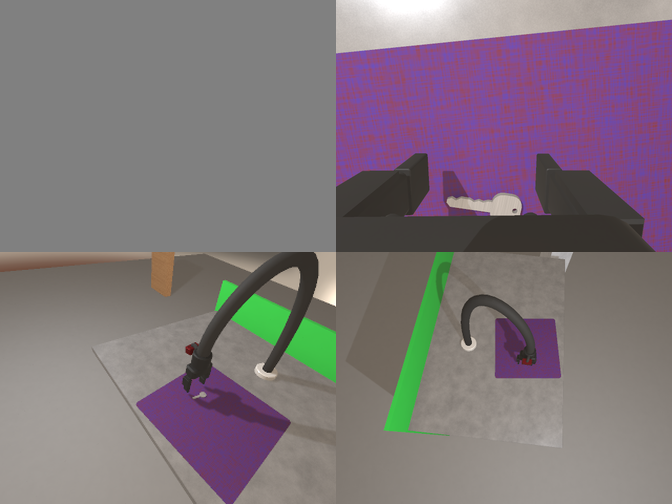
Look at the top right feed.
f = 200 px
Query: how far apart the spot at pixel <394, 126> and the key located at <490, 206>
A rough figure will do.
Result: Approx. 0.09m
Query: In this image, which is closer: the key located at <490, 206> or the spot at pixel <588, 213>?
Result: The spot at pixel <588, 213>
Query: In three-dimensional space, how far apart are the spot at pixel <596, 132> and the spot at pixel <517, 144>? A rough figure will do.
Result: Approx. 0.06m
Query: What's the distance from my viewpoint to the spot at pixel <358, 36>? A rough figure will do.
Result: Approx. 0.13m
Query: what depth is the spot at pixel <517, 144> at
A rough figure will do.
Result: Approx. 0.15m
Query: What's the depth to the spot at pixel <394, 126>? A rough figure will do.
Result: Approx. 0.14m
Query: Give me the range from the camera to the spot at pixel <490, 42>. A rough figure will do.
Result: Approx. 0.14m
